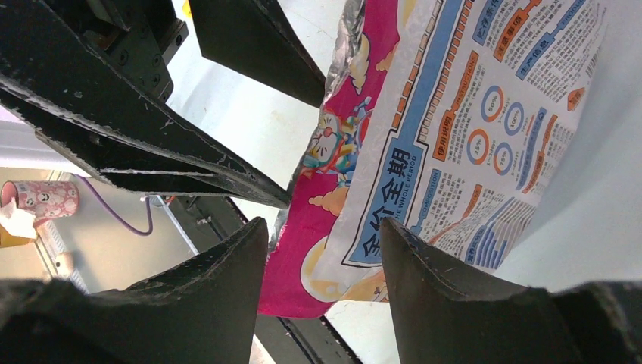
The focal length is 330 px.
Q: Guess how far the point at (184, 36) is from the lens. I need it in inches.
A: 6.8 in.
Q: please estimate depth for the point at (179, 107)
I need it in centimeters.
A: 62.9 cm.
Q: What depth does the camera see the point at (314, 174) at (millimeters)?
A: 157 mm.
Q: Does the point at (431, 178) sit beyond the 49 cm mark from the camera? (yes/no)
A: No.
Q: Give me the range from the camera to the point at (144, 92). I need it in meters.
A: 0.103 m.
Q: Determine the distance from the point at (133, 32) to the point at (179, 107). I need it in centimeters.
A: 54.9 cm.
